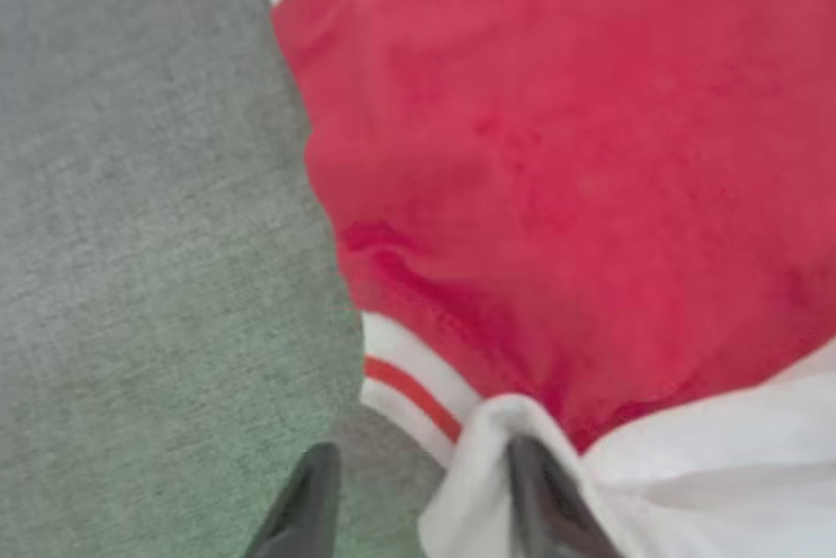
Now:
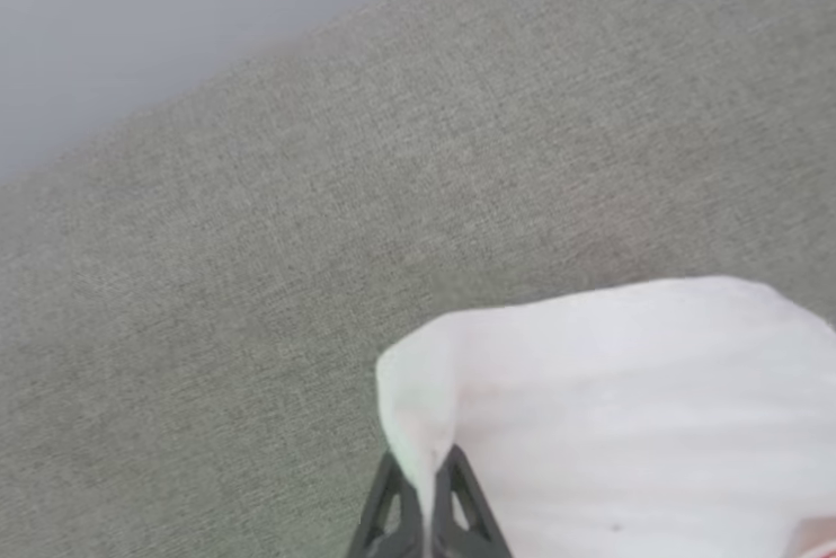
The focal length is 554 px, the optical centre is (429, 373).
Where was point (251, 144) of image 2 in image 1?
out of view
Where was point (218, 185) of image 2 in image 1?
out of view
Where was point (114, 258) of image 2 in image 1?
out of view
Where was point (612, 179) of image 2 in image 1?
out of view
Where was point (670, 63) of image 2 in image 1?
out of view
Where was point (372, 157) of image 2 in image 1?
out of view
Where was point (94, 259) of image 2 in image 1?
out of view
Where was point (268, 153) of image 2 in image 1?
out of view
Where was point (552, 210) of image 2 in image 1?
out of view
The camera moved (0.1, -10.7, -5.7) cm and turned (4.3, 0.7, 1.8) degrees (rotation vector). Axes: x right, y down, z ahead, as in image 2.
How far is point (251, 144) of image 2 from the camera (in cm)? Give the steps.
Match in image 1: out of view, so can't triangulate
Estimated depth ≈ 19.7 cm
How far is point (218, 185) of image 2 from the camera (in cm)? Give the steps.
Match in image 1: out of view, so can't triangulate
Estimated depth ≈ 19.6 cm
